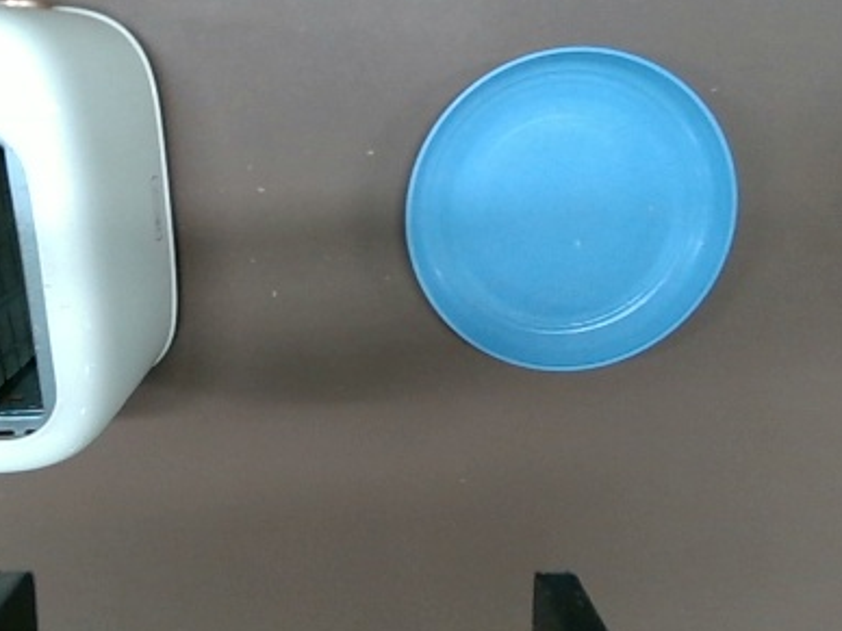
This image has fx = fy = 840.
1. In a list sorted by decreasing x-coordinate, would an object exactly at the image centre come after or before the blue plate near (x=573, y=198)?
after
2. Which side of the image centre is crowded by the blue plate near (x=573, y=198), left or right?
right
